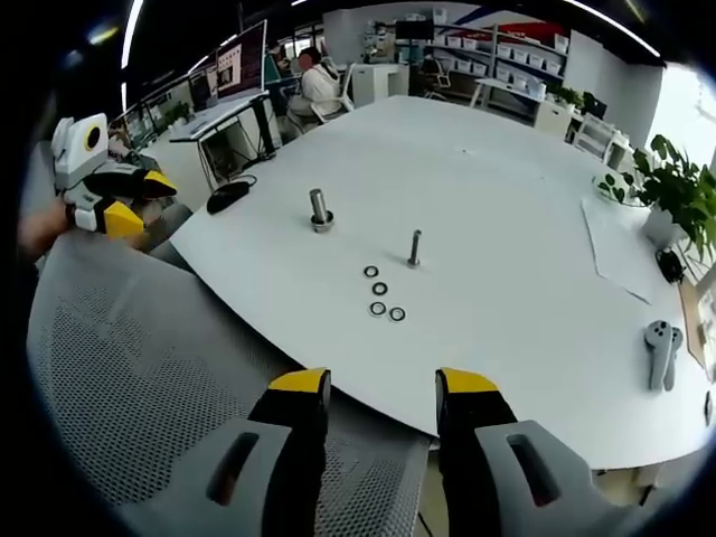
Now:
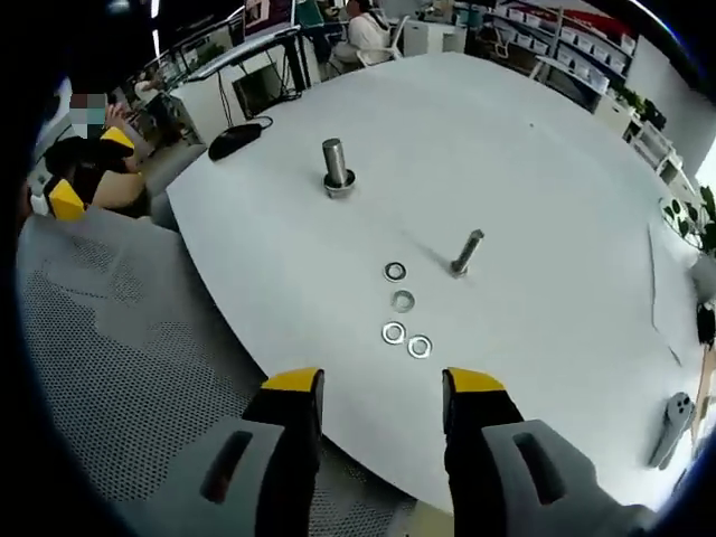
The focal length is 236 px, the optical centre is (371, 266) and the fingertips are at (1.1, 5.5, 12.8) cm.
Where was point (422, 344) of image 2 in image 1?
[398, 313]
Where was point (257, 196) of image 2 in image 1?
[259, 237]
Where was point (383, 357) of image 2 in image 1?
[370, 326]
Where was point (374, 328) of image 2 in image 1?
[362, 309]
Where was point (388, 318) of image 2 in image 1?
[371, 300]
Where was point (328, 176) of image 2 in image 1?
[314, 216]
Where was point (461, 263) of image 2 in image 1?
[414, 257]
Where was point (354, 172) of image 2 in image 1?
[331, 212]
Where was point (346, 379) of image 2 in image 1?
[346, 348]
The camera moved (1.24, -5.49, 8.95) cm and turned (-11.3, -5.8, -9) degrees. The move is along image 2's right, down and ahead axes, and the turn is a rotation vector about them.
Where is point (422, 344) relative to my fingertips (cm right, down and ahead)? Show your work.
Same point in image 1: (398, 313)
Lens distortion: small
Without the rotation = (398, 313) rotated by (11.3, 5.8, 9) degrees = (418, 272)
Disparity in y = 272 - 344 = -72 px
Pixels from centre = 272 - 266 = 6 px
Depth = (focal length * move down - pixels from centre * move ahead) / disparity = (236 * (-5.49) - 6 * 8.95) / (-72) = (-1295.64 - 53.7) / (-72) = -1349.34 / (-72) = 18.7 cm
Right of the camera ~ 4.3 cm
Down from the camera ~ 6.5 cm
Offset = (right, down, depth) - fingertips = (4.3, 6.5, 18.7) - (1.1, 5.5, 12.8) = (3.2, 1.0, 5.9) cm
If I closed now, would that point be between the fingertips? no
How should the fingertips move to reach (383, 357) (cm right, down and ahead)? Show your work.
Same point in image 1: (370, 326)
Lens distortion: small
Without the rotation = (370, 326) rotated by (11.3, 5.8, 9) degrees = (388, 279)
Disparity in y = 279 - 357 = -78 px
Pixels from centre = 279 - 266 = 13 px
Depth = (focal length * move down - pixels from centre * move ahead) / disparity = (236 * (-5.49) - 13 * 8.95) / (-78) = (-1295.64 - 116.35) / (-78) = -1411.99 / (-78) = 18.1 cm
Right of the camera ~ 0.9 cm
Down from the camera ~ 7.4 cm
Offset = (right, down, depth) - fingertips = (0.9, 7.4, 18.1) - (1.1, 5.5, 12.8) = (-0.2, 1.9, 5.3) cm
If I closed now, would that point be between the fingertips? no
